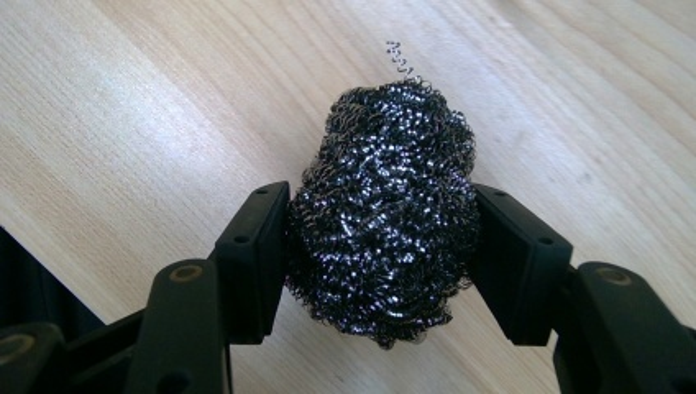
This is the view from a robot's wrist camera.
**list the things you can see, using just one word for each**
scourer, gripper, table

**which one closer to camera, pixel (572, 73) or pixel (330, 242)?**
Pixel (330, 242).

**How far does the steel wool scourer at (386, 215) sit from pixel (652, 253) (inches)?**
5.2 inches.

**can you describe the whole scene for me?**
a shiny, curly metal scourer sits between the two black fingers of a gripper, with one loose coil of wire sticking out at the top. behind it is a light wood-grain surface, and there's a dark area past its edge at the lower left.

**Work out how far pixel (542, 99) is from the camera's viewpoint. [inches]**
5.4 inches.

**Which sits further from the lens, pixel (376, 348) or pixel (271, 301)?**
Pixel (376, 348).

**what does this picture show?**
it shows a black two-fingered gripper with a tangled metal scourer between its fingers, seen against a pale wood-grain surface.

